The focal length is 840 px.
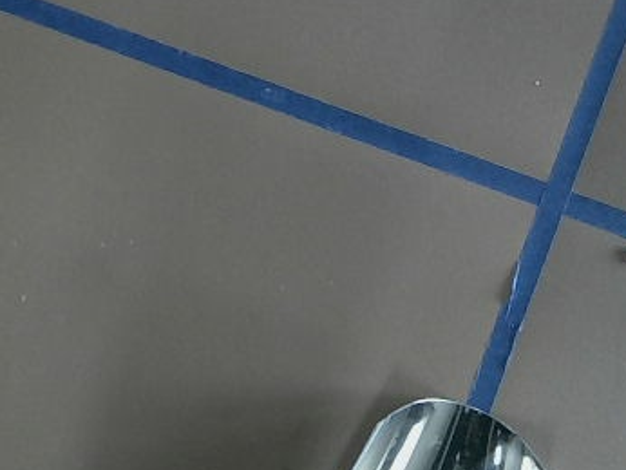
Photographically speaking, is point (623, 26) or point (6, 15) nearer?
point (623, 26)

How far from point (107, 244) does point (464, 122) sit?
0.490 ft

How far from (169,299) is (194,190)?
0.04 meters

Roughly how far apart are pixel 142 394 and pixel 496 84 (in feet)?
0.61

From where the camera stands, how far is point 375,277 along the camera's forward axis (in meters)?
0.33

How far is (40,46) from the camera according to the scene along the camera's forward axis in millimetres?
346

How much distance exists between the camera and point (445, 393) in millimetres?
325

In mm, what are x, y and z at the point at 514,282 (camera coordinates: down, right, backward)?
(19, 79, -324)

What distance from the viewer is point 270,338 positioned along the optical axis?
1.091 ft

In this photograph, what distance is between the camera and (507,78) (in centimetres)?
32.7

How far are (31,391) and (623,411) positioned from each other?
23.2 centimetres

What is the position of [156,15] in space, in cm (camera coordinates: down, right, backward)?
(-8.8, -6.2, -34.2)

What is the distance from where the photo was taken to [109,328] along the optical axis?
0.34 meters

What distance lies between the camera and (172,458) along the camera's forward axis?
0.34 meters

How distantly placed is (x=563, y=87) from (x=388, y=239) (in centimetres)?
9.2

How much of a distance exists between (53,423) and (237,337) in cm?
8.0

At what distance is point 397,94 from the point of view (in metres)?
0.33

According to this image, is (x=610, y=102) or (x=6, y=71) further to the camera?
(x=6, y=71)

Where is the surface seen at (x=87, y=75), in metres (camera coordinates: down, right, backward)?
(-0.064, -0.089, -0.344)

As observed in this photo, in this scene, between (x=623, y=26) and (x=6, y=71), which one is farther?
(x=6, y=71)

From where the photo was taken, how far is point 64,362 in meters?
0.34
